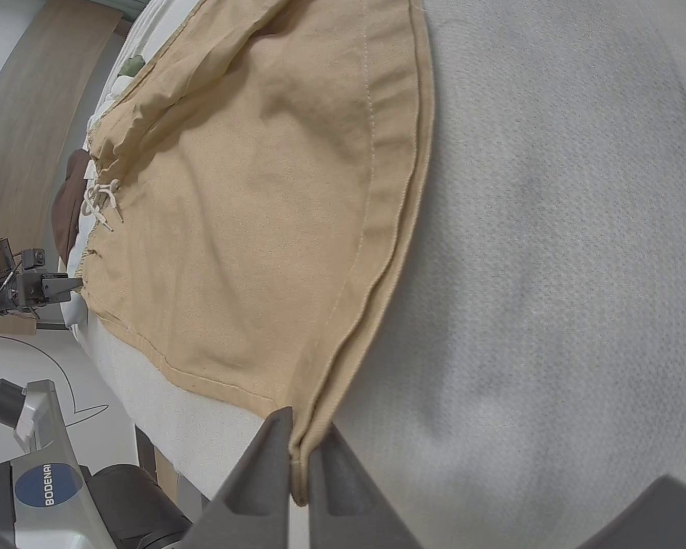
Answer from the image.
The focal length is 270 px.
distance camera pixel (507, 404)
I need it in centimeters. -> 7.0 cm
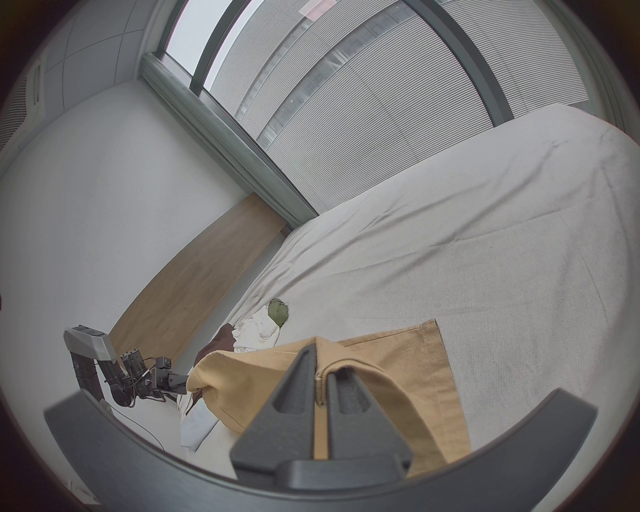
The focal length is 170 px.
distance camera pixel (263, 243)
I need it in centimeters. -> 126.2 cm
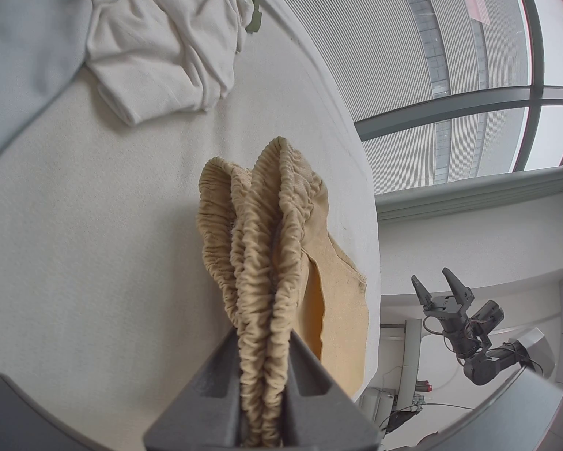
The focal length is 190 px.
distance camera pixel (106, 179)
I need it in centimeters. -> 6.8 cm
